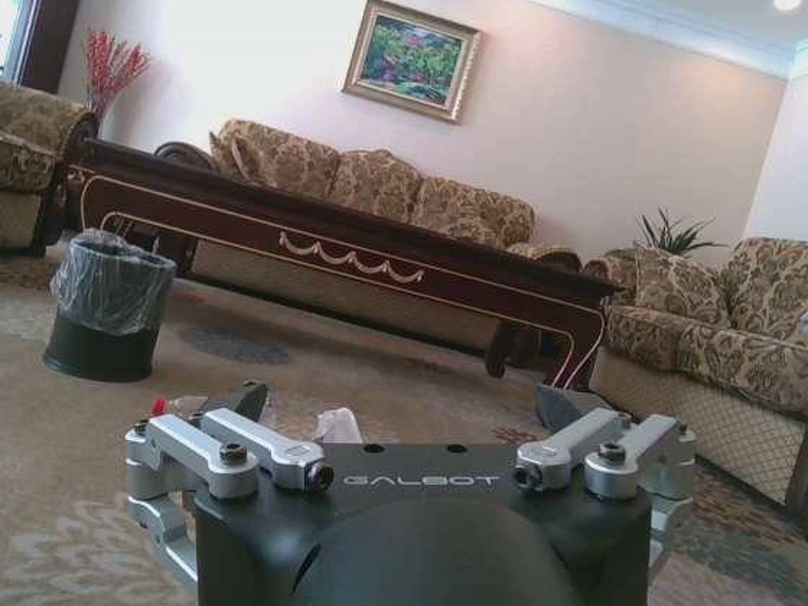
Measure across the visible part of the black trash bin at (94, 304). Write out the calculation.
Physical span: about 22.5 cm
Edge pixels: (52, 295), (162, 321)
Span in pixels = sqrt((162 - 52)^2 + (321 - 295)^2) = 113 px
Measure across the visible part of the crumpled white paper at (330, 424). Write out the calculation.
Physical span: about 8.8 cm
Edge pixels: (316, 424), (358, 424)
Span in pixels = 358 - 316 = 42 px
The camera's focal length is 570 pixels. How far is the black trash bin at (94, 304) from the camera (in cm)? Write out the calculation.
Depth = focal length * physical span / span in pixels = 570 * 22.5 / 113 = 113.5 cm
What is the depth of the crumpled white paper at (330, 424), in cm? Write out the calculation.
Depth = focal length * physical span / span in pixels = 570 * 8.8 / 42 = 119.4 cm
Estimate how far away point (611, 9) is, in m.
3.783
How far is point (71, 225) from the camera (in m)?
3.316
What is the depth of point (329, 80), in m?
3.719
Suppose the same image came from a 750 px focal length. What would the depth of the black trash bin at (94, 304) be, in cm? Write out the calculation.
Depth = focal length * physical span / span in pixels = 750 * 22.5 / 113 = 149.3 cm
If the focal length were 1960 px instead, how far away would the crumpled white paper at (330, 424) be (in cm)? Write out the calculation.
Depth = focal length * physical span / span in pixels = 1960 * 8.8 / 42 = 410.7 cm
